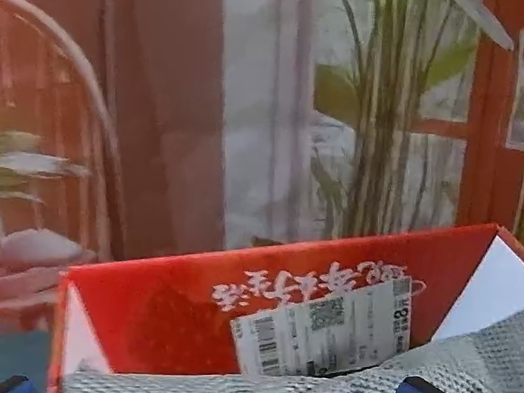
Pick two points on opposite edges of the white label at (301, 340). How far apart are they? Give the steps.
True span ≈ 13.1 cm
Edges: (236, 356), (410, 315)
Span in pixels = √((410 - 236)² + (356 - 315)²) = 179 px
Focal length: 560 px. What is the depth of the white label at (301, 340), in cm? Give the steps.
Distance from the camera = focal length × true span / span in pixels = 560 × 13.1 / 179 = 41.0 cm
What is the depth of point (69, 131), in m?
0.517
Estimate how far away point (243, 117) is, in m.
0.545
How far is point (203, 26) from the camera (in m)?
0.484
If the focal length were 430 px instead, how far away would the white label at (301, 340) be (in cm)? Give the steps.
Distance from the camera = focal length × true span / span in pixels = 430 × 13.1 / 179 = 31.5 cm
